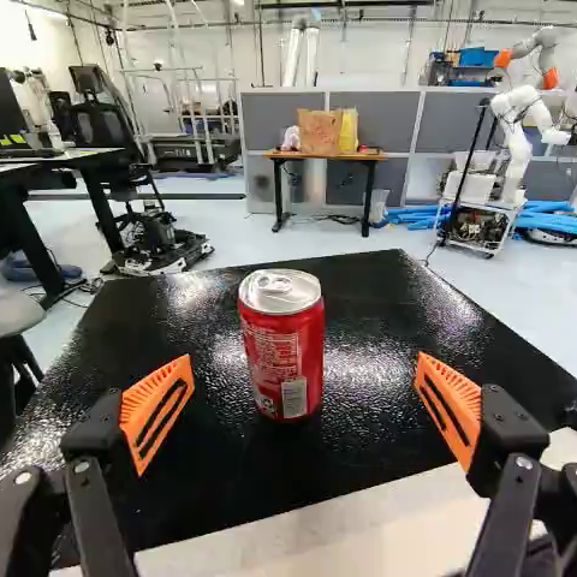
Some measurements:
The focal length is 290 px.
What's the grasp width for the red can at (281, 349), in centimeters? 5.5 cm
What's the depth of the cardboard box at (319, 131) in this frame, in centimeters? 220.0 cm
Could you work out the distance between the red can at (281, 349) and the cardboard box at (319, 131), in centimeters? 241.7 cm
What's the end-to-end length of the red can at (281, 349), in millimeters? 113 mm
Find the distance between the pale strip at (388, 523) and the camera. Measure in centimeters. 16.2 cm
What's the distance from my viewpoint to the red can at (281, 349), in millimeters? 184 mm
